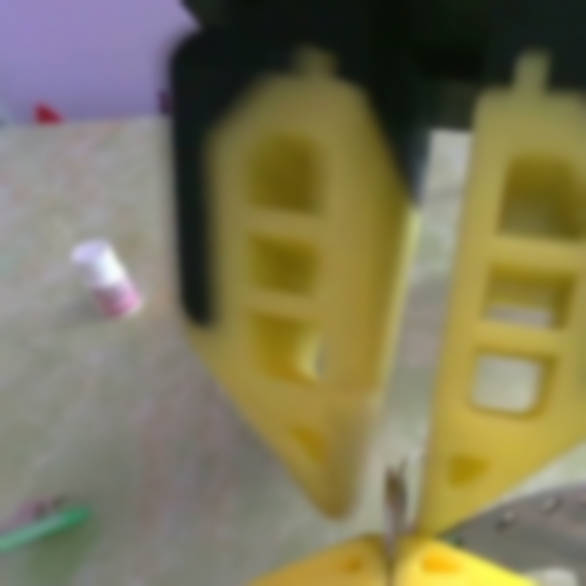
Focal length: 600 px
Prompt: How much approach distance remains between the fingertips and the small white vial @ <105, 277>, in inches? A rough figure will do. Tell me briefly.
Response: 12 inches forward.

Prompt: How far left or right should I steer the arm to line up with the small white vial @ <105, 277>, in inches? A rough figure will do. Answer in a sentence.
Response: It comes to 8 inches to the left.

